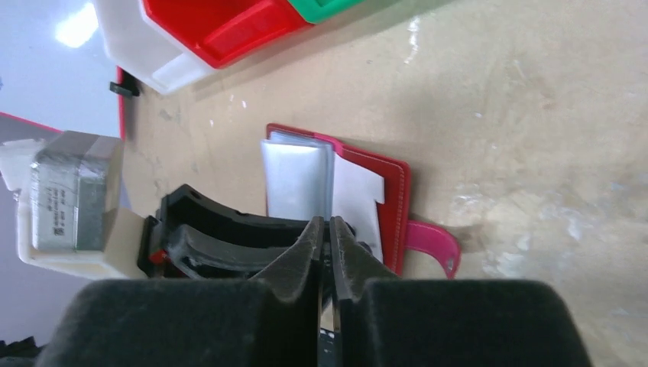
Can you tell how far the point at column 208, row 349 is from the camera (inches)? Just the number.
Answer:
1.2
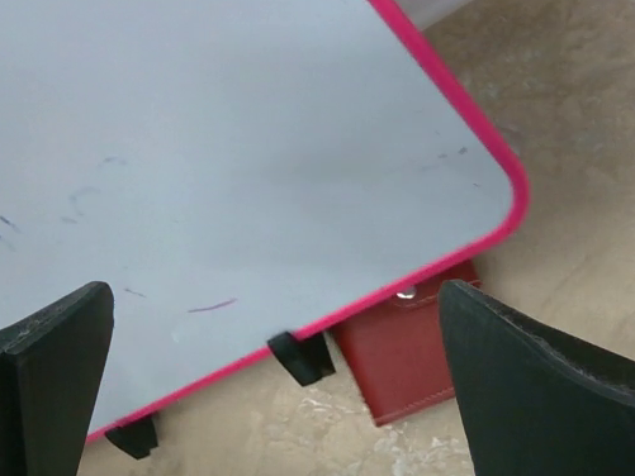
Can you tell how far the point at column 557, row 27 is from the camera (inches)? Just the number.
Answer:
9.9
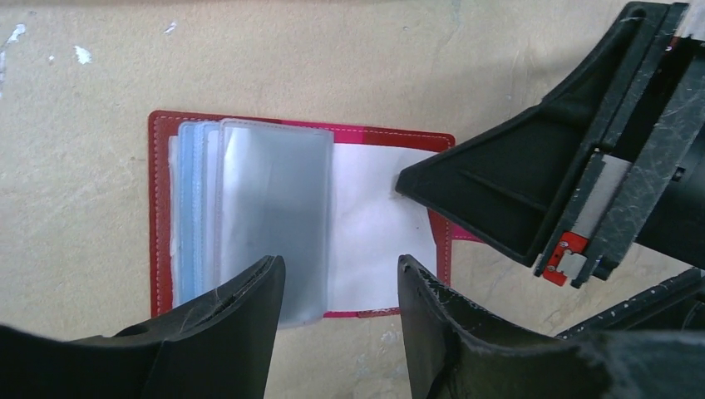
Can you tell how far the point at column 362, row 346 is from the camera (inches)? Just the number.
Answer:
8.2
